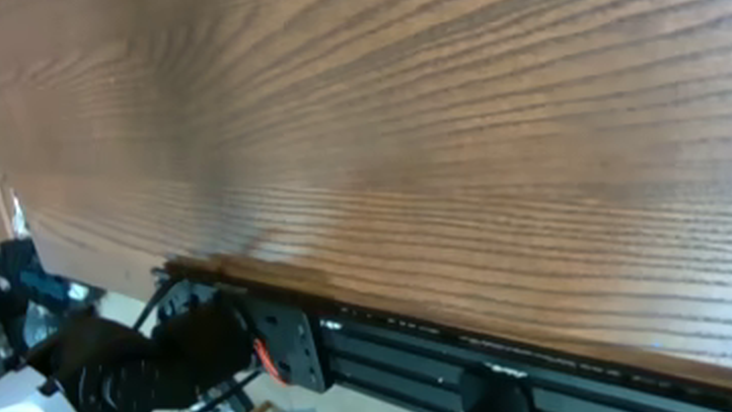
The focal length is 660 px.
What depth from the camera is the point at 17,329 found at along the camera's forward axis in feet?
9.073

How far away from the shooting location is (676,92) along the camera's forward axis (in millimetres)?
259

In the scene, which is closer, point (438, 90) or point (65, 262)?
point (438, 90)

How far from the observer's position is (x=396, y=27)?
35.5cm

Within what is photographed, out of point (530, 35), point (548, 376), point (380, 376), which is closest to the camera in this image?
point (530, 35)

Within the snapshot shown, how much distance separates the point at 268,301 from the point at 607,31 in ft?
1.026

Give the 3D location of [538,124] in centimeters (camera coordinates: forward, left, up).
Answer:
(31.0, -8.2, 3.8)

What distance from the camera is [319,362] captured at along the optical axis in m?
0.468

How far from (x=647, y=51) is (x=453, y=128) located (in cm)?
11.1

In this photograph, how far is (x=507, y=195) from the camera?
0.336m

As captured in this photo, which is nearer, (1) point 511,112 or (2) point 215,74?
(1) point 511,112

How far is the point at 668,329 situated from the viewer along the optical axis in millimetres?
293

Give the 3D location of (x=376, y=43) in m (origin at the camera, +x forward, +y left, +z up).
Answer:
(0.369, -0.006, 0.088)

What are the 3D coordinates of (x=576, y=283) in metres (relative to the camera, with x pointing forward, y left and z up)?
(0.321, -0.106, -0.039)

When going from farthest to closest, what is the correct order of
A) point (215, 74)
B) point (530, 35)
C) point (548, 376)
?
point (215, 74) → point (548, 376) → point (530, 35)

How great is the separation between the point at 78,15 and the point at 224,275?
27.2 centimetres

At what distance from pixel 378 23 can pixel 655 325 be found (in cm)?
21.2

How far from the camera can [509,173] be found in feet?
1.085

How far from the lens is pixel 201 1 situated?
47.5 centimetres

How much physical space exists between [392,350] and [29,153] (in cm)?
62.6

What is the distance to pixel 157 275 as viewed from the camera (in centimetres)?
64.0

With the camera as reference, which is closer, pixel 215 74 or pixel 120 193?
pixel 215 74

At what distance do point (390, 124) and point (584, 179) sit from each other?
0.404ft
